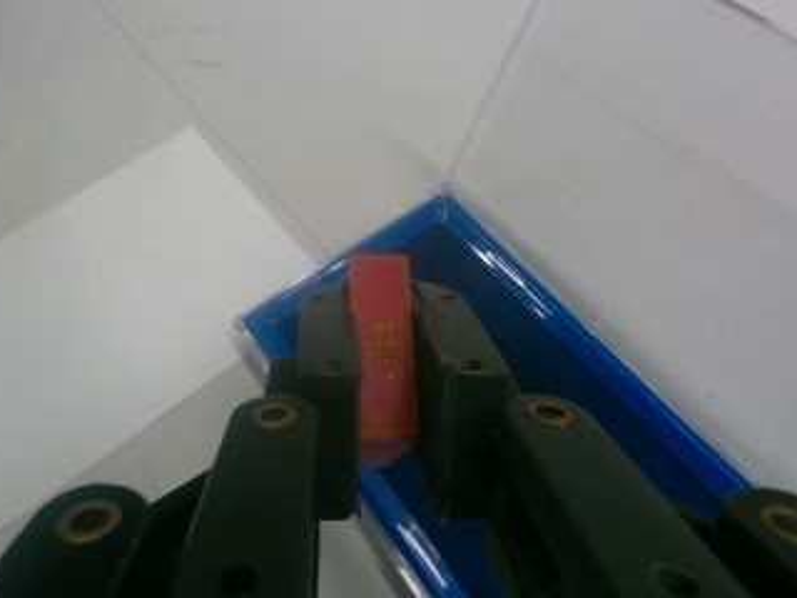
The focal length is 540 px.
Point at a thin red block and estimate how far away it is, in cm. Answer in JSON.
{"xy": [382, 347], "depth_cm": 9.3}
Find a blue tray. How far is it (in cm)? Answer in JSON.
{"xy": [601, 374], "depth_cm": 15.4}
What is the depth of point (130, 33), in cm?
27.2
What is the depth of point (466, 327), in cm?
8.8
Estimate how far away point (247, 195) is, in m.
0.216
